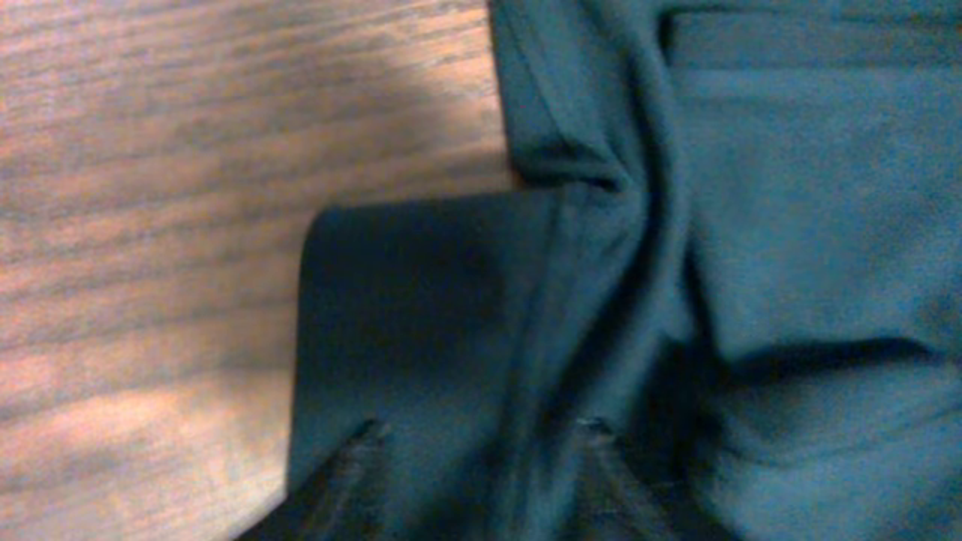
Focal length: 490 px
Query: The black fabric at (699,295) — how far ahead of the fingertips along the approach axis? Round it.
Result: 2 inches
Query: Is the arm lined up on the black fabric at (699,295), give or take 1.2 inches? Return a boolean.
Result: False
